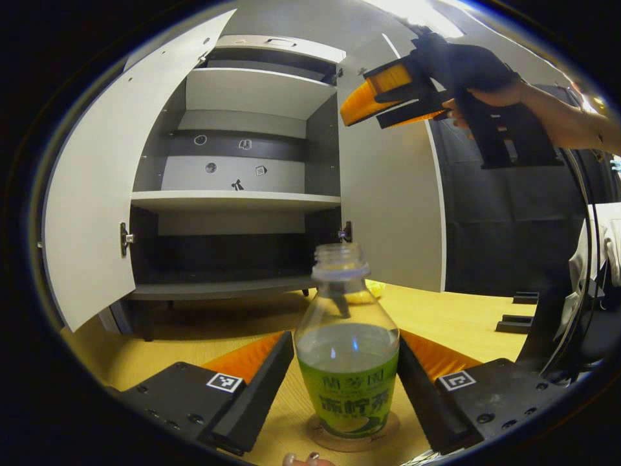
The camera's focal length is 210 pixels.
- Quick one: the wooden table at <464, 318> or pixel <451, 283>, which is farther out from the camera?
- pixel <451, 283>
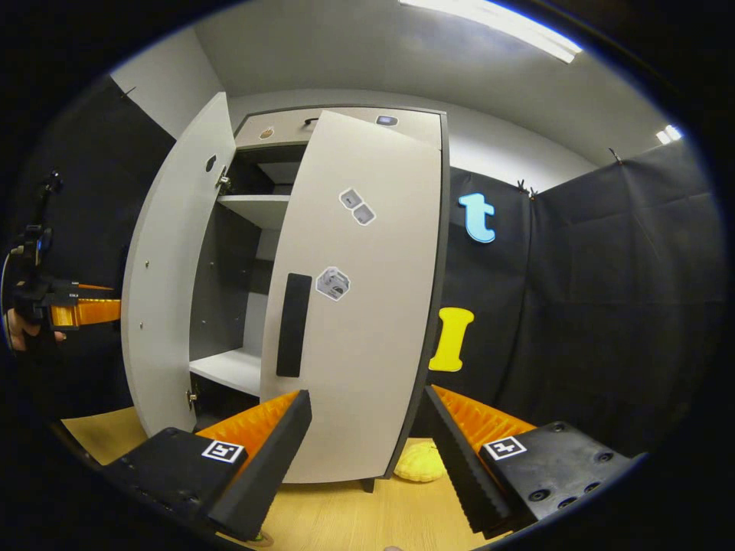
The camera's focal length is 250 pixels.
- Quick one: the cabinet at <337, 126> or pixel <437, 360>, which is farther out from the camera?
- pixel <437, 360>
